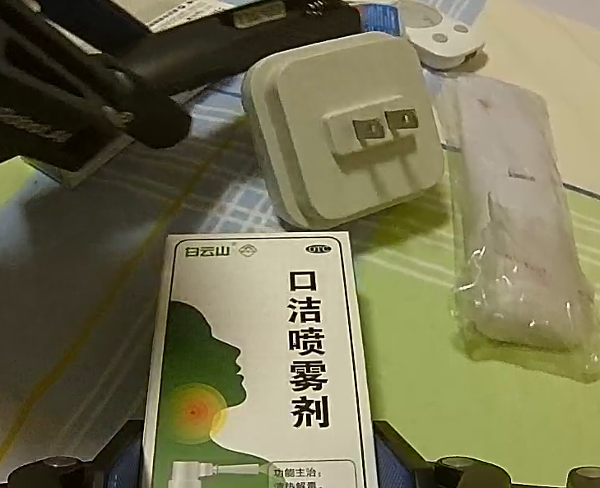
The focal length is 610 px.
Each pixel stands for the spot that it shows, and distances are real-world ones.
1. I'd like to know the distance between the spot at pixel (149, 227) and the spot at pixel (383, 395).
10.8 centimeters
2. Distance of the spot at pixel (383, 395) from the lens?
18.4 centimeters
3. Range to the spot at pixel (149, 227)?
22.9 centimeters
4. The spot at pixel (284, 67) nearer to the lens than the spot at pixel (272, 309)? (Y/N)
N
